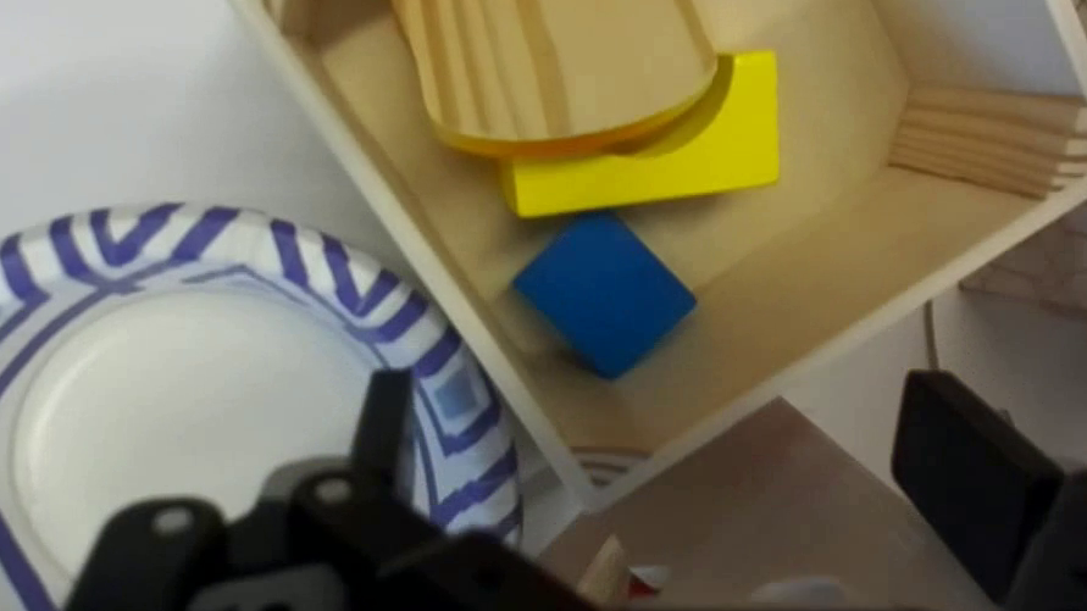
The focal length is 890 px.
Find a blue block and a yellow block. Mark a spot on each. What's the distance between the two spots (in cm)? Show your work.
Blue block: pixel (605, 289), depth: about 20.6 cm
Yellow block: pixel (674, 154), depth: about 19.7 cm
Gap across the image: about 3.3 cm
Depth gap = 20.6 - 19.7 = 0.9 cm
Distance = sqrt(gap across the image^2 + depth gap^2) = sqrt(3.3^2 + 0.9^2) = 3.4 cm
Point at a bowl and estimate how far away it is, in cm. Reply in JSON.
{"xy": [186, 398], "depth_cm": 22.1}
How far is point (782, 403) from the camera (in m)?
0.226
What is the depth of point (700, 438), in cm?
17.7
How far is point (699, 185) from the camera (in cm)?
20.0
